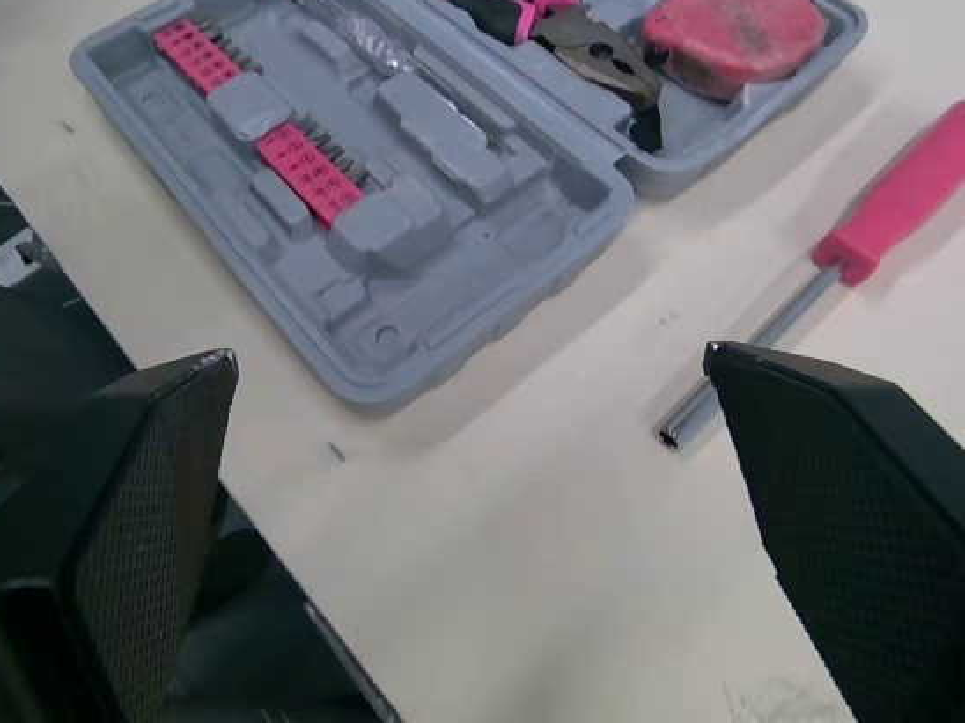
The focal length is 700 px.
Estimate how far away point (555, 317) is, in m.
0.228
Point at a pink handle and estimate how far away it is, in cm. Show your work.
Pixel: (904, 199)
Edge pixels: (883, 176), (927, 219)
Size in pixels = sqrt((927 - 883)^2 + (219 - 176)^2) = 62 px
True size: about 2.0 cm
Distance = focal length * true size / size in pixels = 700 * 2.0 / 62 = 22.6 cm
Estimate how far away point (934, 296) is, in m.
0.225
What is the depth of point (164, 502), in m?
0.075
